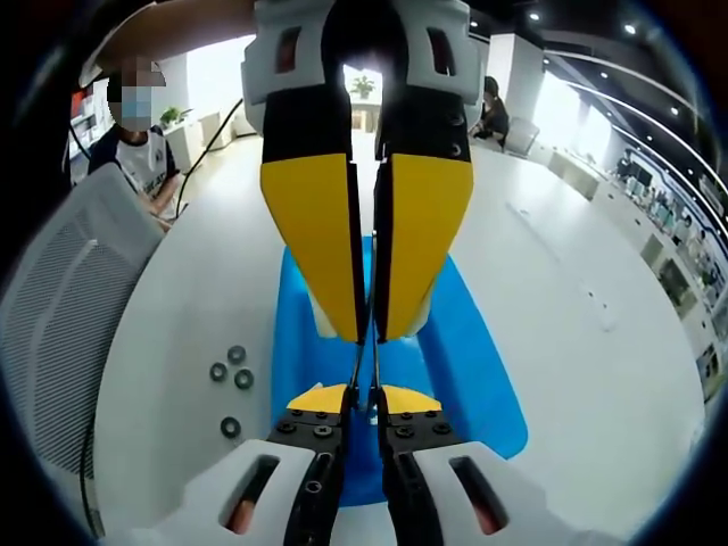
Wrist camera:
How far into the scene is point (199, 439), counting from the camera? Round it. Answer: 11 cm
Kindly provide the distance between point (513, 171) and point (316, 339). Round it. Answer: 72 cm
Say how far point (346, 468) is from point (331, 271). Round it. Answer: 12 cm
